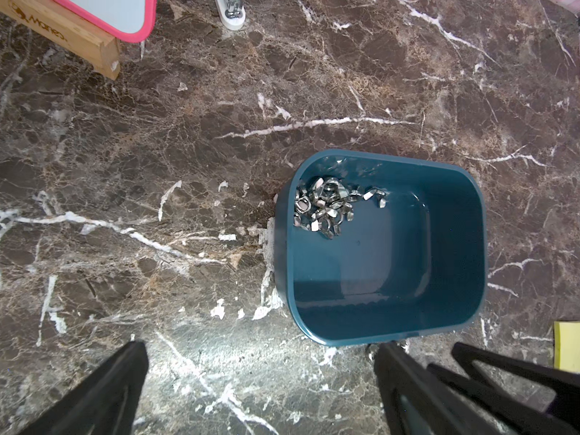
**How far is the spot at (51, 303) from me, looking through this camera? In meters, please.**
It's 0.183 meters away.

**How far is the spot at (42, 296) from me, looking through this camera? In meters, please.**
It's 0.180 meters away.

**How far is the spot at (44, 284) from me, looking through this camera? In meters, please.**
It's 0.181 meters away.

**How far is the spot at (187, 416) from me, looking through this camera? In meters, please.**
It's 0.223 meters away.

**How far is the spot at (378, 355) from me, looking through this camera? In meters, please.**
It's 0.104 meters away.

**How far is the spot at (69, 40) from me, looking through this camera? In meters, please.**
It's 0.155 meters away.

